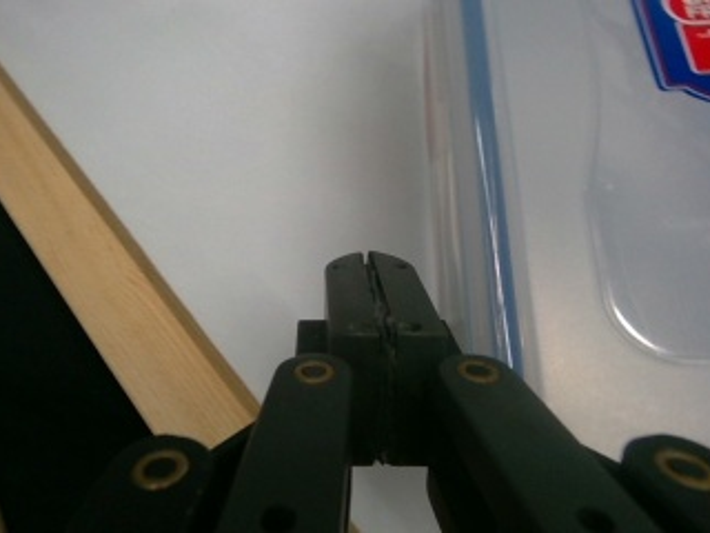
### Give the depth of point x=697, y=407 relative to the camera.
14.9 centimetres

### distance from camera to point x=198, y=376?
15.1 centimetres

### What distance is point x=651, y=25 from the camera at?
19.9 centimetres

